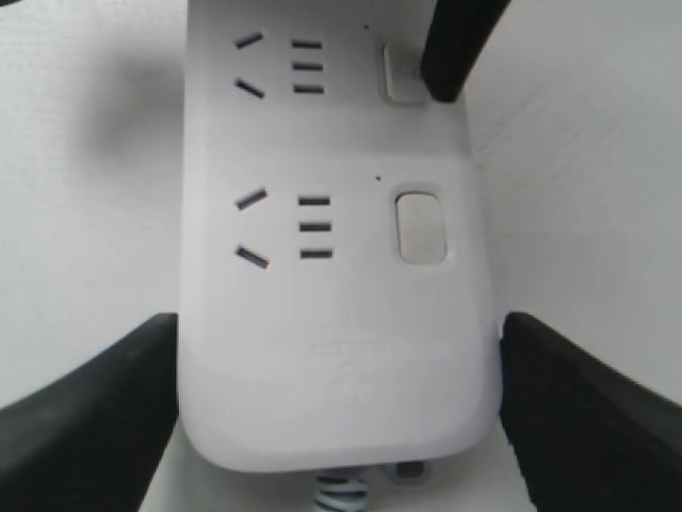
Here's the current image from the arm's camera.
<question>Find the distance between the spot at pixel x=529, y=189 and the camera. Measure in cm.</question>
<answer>16.3</answer>
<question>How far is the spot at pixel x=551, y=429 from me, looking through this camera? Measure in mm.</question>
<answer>98</answer>
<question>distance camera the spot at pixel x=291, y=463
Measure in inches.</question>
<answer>4.2</answer>
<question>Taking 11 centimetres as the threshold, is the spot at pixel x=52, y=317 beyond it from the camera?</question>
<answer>yes</answer>
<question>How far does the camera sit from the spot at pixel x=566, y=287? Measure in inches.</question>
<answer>6.1</answer>
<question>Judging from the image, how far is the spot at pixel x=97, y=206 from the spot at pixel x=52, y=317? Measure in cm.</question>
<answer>3.1</answer>
